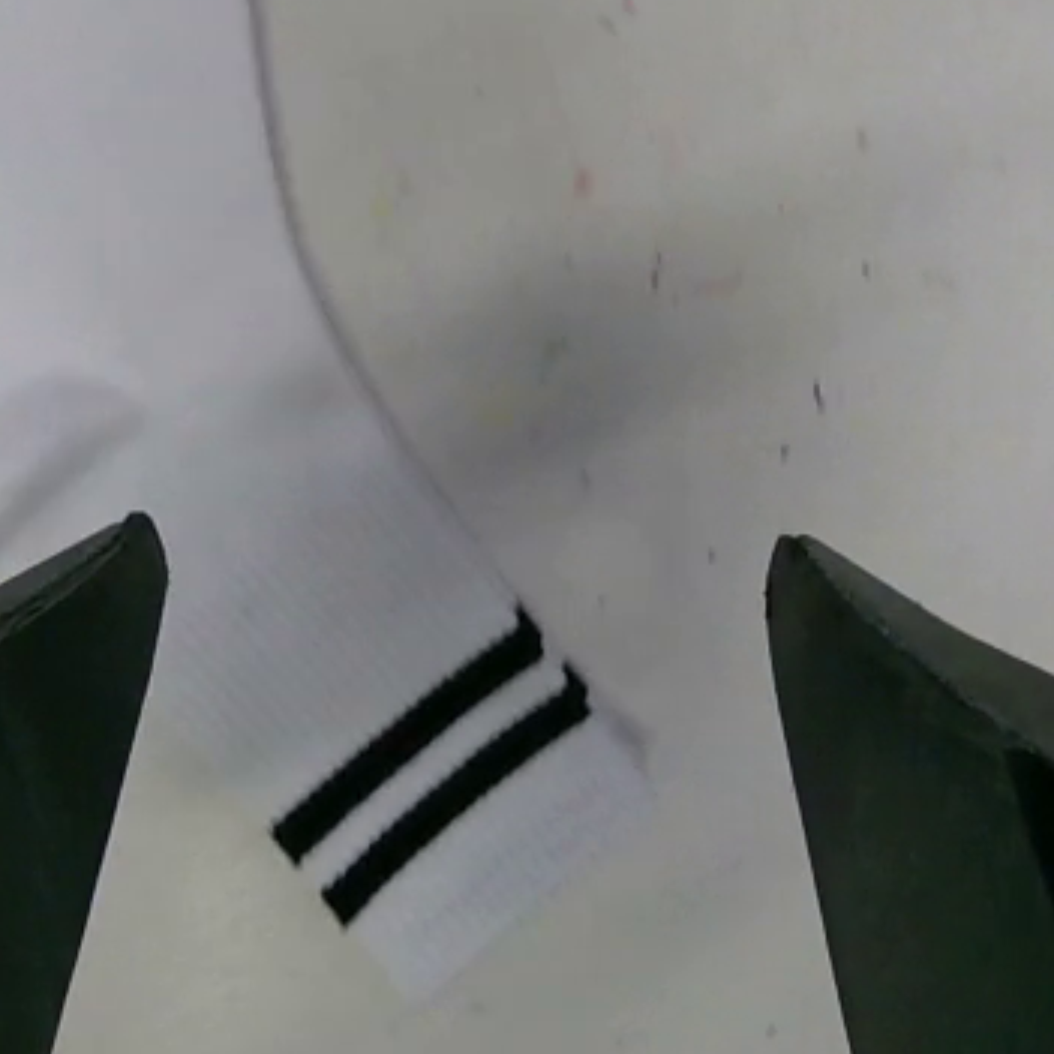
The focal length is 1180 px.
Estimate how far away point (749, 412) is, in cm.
28.3
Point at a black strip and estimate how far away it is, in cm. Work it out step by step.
Position in the image: (496, 665)
Endpoints: (283, 845), (538, 630)
Size in pixels = √((538 − 283)² + (845 − 630)²) = 334 px
Physical size ≈ 7.4 cm
Depth = focal length × physical size ÷ size in pixels = 1180 × 7.4 ÷ 334 = 26.1 cm
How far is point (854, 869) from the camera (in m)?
0.112
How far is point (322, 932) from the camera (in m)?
0.265
